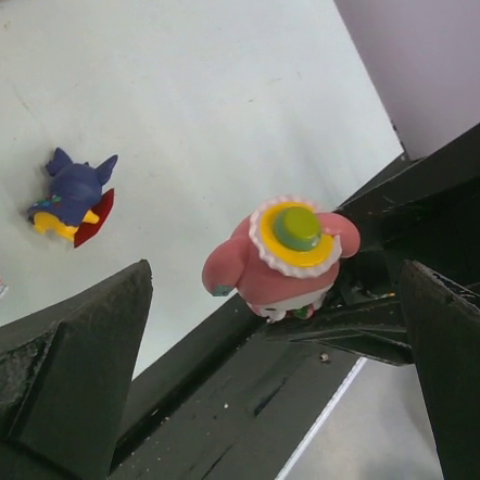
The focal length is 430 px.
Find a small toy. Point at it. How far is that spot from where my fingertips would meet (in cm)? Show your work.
Where the fingertips would meet: at (273, 273), depth ≈ 14.9 cm
Small toy: at (280, 256), depth ≈ 14.0 cm
Ahead = object depth - fingertip depth = 14.0 - 14.9 = -0.9 cm
Right of the fingertips ≈ 0.3 cm
Down from the fingertips ≈ -0.7 cm
Distance = sqrt(ahead^2 + right^2 + down^2) = sqrt((-0.9)^2 + 0.3^2 + (-0.7)^2) = 1.2 cm
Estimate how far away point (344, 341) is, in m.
0.195
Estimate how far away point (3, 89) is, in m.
0.310
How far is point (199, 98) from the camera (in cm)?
43.2
